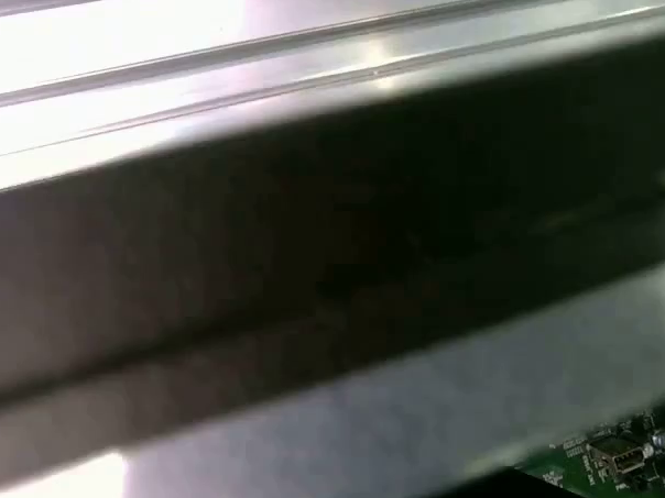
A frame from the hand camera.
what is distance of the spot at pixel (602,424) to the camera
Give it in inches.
7.3

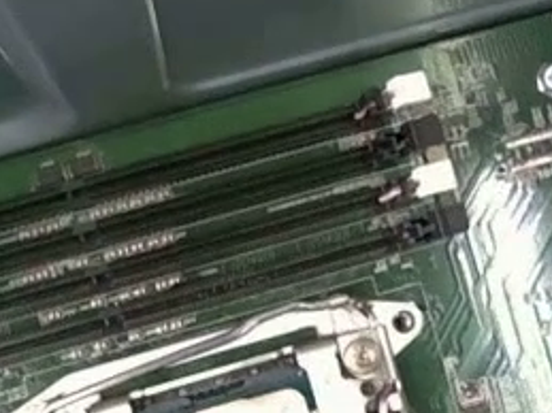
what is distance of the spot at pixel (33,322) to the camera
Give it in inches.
7.7

